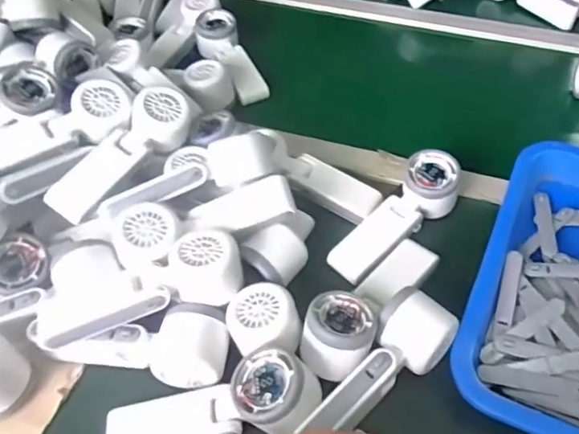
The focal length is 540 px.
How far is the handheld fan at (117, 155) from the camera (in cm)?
53.0
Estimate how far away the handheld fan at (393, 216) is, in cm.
55.9
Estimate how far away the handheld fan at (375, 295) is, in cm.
48.9
